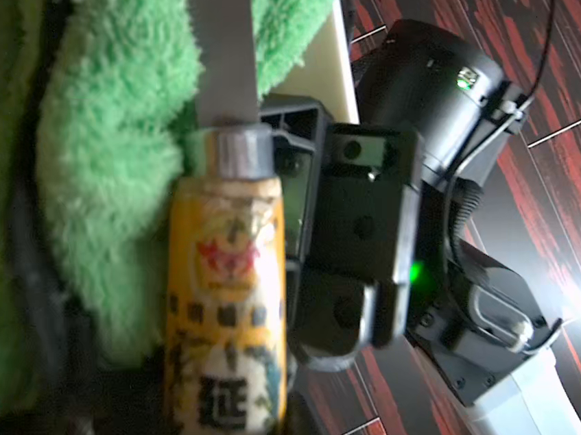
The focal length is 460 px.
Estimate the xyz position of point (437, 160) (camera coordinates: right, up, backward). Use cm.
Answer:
(6.3, 2.5, -21.8)

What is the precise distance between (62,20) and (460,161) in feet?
0.641

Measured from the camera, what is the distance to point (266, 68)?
8.4cm

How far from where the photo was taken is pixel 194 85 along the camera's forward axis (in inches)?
2.68

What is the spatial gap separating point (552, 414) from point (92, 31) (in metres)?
0.309

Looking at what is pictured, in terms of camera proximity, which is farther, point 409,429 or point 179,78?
point 409,429

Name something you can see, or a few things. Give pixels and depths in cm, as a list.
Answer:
- yellow label (223, 378): 6.6 cm

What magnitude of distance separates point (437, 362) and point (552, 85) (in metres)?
0.572

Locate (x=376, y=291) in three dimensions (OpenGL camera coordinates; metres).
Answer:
(0.023, -0.019, -0.142)

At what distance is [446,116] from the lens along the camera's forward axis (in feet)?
0.691

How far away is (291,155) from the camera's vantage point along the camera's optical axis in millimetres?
132

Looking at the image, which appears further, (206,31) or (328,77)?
(328,77)

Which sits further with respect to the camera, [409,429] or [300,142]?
[409,429]

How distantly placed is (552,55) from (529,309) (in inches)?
22.00

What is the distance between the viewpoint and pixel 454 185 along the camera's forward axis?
0.227m

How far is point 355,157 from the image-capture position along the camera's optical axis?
14.9cm

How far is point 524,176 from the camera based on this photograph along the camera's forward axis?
697mm

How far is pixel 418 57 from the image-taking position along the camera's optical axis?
8.14 inches
